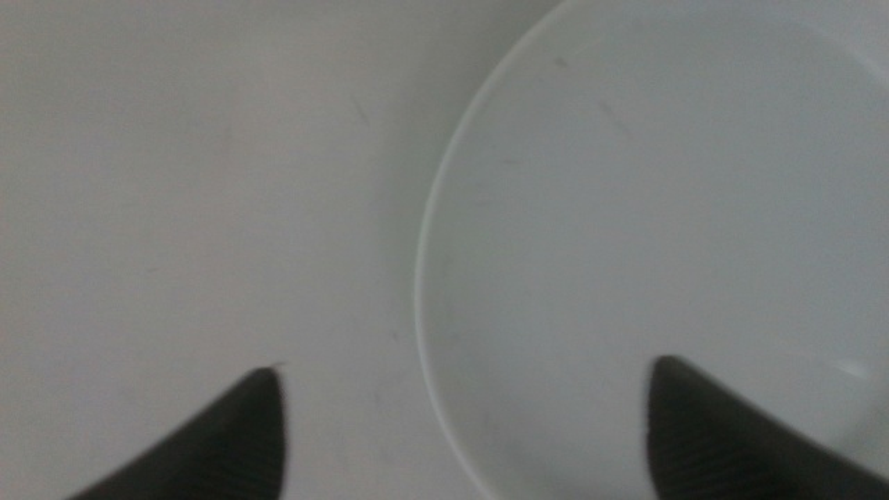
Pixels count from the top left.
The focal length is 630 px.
Prompt: Where is the white bowl @ <653, 224> left-right relative to the gripper fingers, and how far?
Options: right 0.059 metres | left 0.059 metres
Response: right 0.059 metres

Prompt: Give the along-axis distance from the fingertip plane to the white bowl @ <653, 224>.
Options: 0.079 metres | 0.019 metres | 0.039 metres
Response: 0.079 metres

Prompt: Tool frame: the white bowl @ <653, 224>'s up/down offset from the tool axis?
Response: up 0.008 metres

